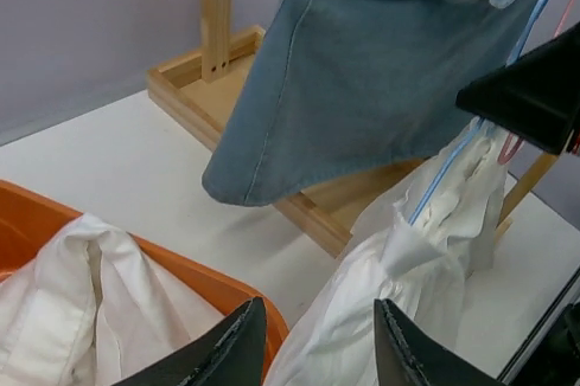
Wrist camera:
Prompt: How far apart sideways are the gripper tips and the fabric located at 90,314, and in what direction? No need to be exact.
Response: Left by 0.22 metres

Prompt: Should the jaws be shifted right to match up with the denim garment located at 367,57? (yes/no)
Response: Yes

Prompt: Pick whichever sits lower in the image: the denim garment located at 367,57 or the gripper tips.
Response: The gripper tips

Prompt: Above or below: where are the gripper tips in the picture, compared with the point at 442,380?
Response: Above

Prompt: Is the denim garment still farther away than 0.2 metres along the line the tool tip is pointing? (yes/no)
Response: Yes

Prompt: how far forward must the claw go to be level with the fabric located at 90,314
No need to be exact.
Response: 0.14 metres

